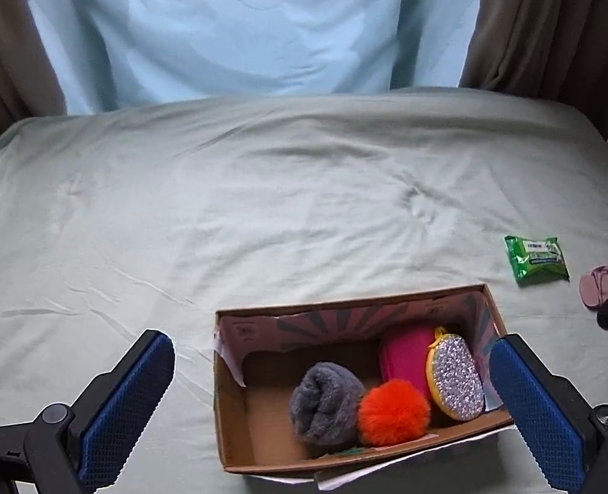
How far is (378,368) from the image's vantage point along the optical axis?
1.457 ft

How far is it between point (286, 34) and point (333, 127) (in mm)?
441

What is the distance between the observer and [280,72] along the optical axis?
1.021 metres

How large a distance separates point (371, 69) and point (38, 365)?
107.8 cm

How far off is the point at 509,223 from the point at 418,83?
637 millimetres

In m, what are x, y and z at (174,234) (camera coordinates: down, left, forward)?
(-0.019, 0.209, 0.580)

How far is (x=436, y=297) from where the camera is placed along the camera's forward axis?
1.351 ft

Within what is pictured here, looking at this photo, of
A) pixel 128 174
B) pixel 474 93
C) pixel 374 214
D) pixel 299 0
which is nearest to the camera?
pixel 374 214

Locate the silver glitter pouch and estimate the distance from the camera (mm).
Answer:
[455, 384], 375 mm

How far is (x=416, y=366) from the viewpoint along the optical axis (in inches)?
15.71

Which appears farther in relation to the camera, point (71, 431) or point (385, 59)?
point (385, 59)

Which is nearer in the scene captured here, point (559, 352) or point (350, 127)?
point (559, 352)

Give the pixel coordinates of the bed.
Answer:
(271, 196)

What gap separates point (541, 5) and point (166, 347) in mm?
944

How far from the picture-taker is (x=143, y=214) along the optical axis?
0.607 m

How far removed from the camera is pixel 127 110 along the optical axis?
78.9 centimetres

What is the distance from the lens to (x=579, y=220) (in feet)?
1.904

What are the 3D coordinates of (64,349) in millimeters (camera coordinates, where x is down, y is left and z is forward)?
(153, 355, 459)

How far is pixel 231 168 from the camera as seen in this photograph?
666 mm
